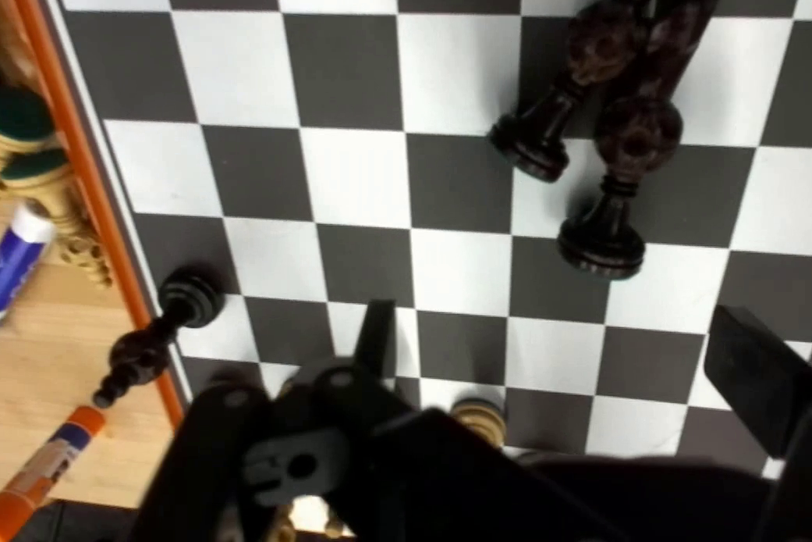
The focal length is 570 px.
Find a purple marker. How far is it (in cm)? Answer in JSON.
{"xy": [28, 236], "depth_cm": 26.0}
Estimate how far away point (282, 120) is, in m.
0.211
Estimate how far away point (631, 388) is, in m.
0.254
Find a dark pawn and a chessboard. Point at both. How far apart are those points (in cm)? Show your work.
Dark pawn: at (190, 298), depth ≈ 24.9 cm
Chessboard: at (295, 99), depth ≈ 20.6 cm
Gap in the image plane ≈ 9.4 cm
Depth gap = 24.9 − 20.6 = 4.3 cm
Total distance = √(gap in the image plane² + depth gap²) = √(9.4² + 4.3²) = 10.3 cm
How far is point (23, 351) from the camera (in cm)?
33.1
